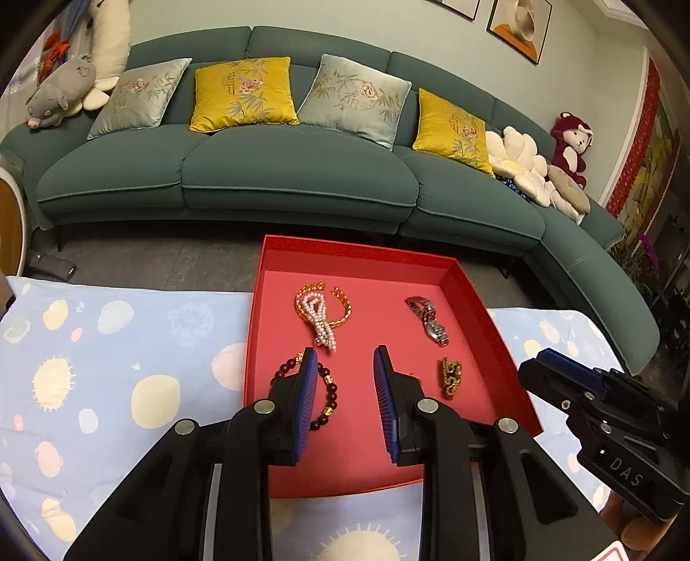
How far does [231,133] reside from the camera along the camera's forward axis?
2.337 feet

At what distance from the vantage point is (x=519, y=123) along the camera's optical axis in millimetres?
1214

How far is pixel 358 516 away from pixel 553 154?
2270mm

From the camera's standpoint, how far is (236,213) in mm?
703

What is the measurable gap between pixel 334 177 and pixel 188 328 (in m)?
0.592

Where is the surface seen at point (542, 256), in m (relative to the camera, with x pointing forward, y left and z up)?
(0.939, -0.861, 0.150)

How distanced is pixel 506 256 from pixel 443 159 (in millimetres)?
631

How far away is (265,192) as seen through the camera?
654 millimetres

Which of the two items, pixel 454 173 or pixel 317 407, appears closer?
pixel 317 407

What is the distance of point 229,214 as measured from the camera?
702mm

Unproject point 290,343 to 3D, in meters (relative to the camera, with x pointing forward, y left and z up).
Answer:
(0.239, 0.052, -0.049)

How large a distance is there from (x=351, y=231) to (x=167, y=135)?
82.3 cm

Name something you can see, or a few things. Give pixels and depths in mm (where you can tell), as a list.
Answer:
- pearl strand (319, 317)
- gold bangle (342, 309)
- dark bead bracelet (329, 395)
- silver watch (428, 319): 293 mm
- green sofa (280, 172): 645 mm
- blue cloth (129, 367): 171 mm

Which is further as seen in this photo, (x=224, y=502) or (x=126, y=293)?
(x=126, y=293)

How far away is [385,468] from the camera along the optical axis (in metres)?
0.174

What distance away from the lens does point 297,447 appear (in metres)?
0.070

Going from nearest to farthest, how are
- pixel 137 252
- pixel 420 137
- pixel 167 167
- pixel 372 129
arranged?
pixel 167 167 < pixel 137 252 < pixel 372 129 < pixel 420 137

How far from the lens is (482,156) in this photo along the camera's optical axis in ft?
3.353
